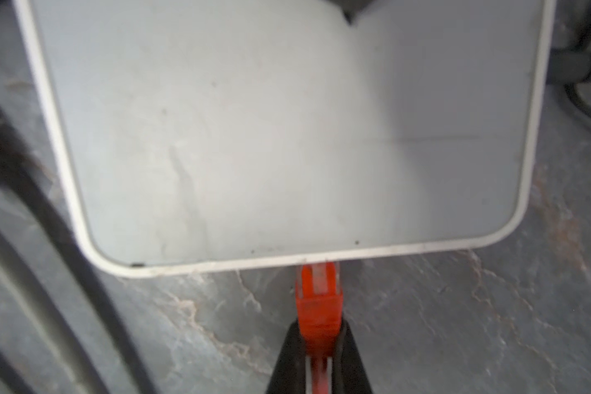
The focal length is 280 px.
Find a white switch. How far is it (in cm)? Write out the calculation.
Pixel: (279, 112)
Edge pixels: (42, 109), (540, 109)
Apparent size = 540 - 42 = 498 px
Physical size ≈ 10.8 cm
Depth = focal length * physical size / apparent size = 280 * 10.8 / 498 = 6.1 cm
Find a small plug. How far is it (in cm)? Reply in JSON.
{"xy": [318, 297], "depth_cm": 7.7}
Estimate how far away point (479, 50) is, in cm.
6.0
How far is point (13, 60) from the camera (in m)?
0.070
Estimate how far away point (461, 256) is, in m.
0.095
